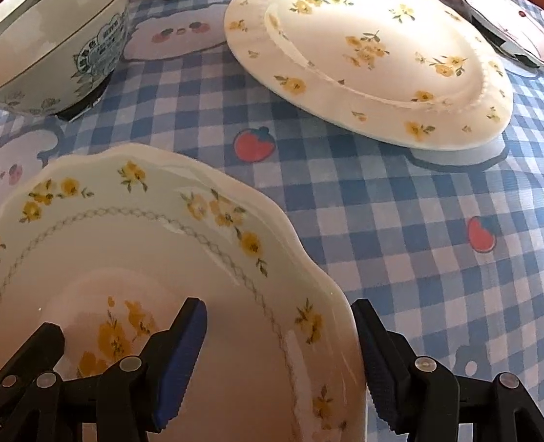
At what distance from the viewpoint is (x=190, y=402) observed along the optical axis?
110 mm

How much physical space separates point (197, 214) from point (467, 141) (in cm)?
13.6

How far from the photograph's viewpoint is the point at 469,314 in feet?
0.42

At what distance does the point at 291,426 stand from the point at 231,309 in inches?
2.18

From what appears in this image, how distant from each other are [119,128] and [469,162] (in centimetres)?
22.5

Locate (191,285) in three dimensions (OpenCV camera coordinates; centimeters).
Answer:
(-3.5, 2.8, 12.5)

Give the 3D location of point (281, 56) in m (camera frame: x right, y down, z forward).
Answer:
(0.005, -0.088, 0.145)

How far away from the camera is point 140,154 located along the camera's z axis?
0.383 feet

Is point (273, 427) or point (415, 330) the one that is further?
point (415, 330)

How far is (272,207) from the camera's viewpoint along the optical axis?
0.11m

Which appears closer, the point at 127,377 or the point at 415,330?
the point at 127,377

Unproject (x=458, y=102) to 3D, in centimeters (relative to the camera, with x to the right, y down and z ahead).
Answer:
(11.4, -7.3, 14.8)

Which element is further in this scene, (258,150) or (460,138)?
(258,150)

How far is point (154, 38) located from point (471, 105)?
23.8 centimetres

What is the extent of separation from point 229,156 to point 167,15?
177 mm

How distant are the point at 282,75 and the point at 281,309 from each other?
0.11m

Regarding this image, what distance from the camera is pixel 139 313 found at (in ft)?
0.41

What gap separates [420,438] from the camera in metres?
0.05

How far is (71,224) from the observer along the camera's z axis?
127 mm

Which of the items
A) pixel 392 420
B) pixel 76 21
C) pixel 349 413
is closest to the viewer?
pixel 392 420

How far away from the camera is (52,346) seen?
104mm

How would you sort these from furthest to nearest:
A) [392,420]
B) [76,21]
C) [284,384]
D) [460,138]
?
[76,21] > [460,138] > [284,384] > [392,420]

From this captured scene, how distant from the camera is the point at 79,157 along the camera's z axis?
0.12m
